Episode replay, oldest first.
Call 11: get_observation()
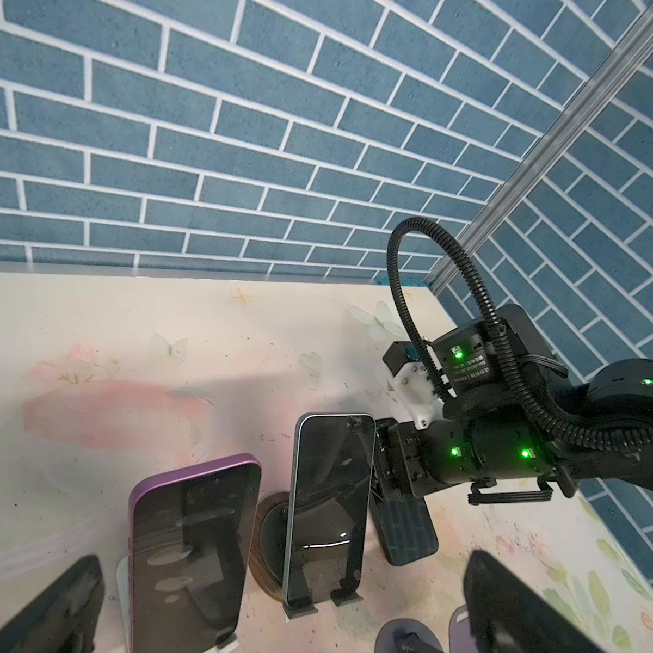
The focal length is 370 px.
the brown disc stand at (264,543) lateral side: left
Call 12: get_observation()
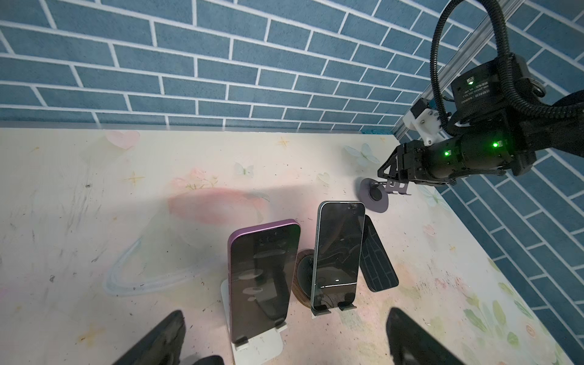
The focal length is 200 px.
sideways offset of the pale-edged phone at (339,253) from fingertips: right 7.5 cm
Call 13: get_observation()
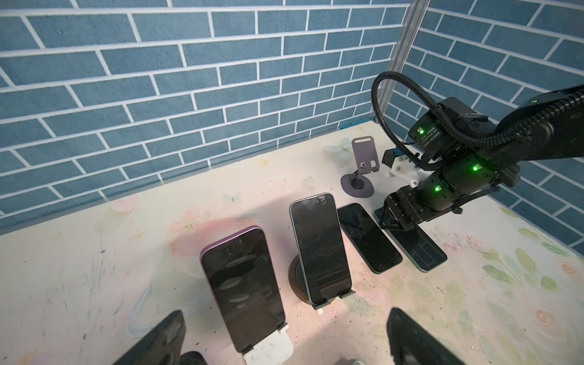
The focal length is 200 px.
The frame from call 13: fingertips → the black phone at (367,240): 36.0 cm
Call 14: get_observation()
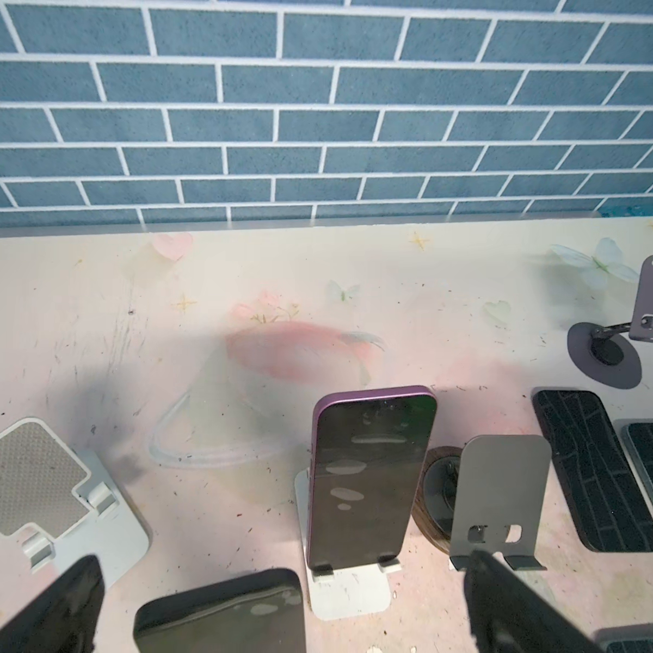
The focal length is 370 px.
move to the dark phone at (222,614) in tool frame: left 2.5 cm / down 7.1 cm / forward 2.6 cm
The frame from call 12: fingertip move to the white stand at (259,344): left 3.5 cm / down 20.3 cm / forward 9.9 cm
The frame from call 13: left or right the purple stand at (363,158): right
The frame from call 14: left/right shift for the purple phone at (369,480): right 5.3 cm
